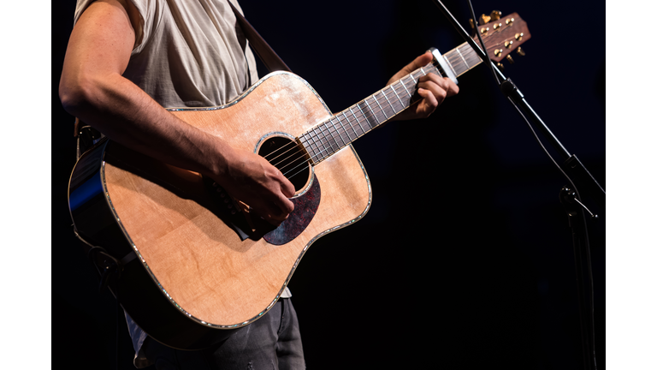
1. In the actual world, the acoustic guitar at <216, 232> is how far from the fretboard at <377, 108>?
About 505 millimeters.
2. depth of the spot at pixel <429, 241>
About 1625 millimeters.
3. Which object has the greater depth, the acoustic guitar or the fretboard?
The fretboard.
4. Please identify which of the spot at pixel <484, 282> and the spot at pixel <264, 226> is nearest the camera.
The spot at pixel <264, 226>.
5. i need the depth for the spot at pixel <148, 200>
About 779 millimeters.
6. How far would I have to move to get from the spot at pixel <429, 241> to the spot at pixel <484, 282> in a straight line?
About 240 millimeters.
